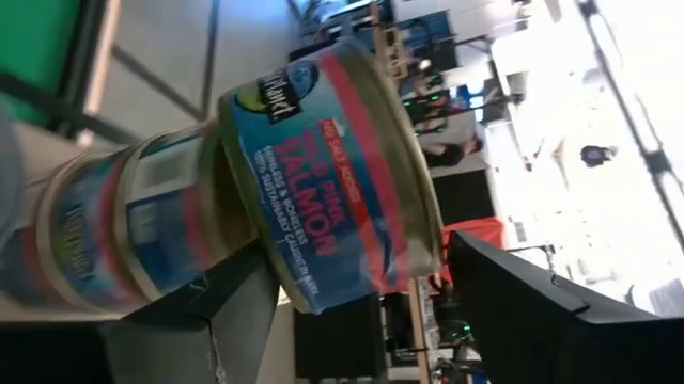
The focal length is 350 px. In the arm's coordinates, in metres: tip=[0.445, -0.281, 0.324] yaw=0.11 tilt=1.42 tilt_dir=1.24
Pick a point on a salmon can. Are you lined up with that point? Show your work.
Salmon can: at (322, 147)
Going straight down, the gripper lands at: (126, 293)
Error right in the image ~ -0.033 m (measured in the arm's xy plane; from this camera angle, the point appears right of the landing spot)
Error up in the image ~ 0.013 m
Image right, in the arm's axes = (cos(yaw), sin(yaw)) = (cos(0.11), sin(0.11)) = (0.994, 0.110)
Image up, in the arm's axes = (-sin(yaw), cos(yaw)) = (-0.110, 0.994)
Move = error right * image right + error up * image up = -0.033 * (0.994, 0.110) + 0.013 * (-0.110, 0.994) = (-0.034, 0.009) m
Goal = tip + move = (0.445, -0.281) + (-0.034, 0.009) = (0.411, -0.272) m
Distance to move = sqrt((-0.034)**2 + 0.009**2) = 0.035 m
Lined up (within 0.02 m)? 0.035 >= 0.02, so no
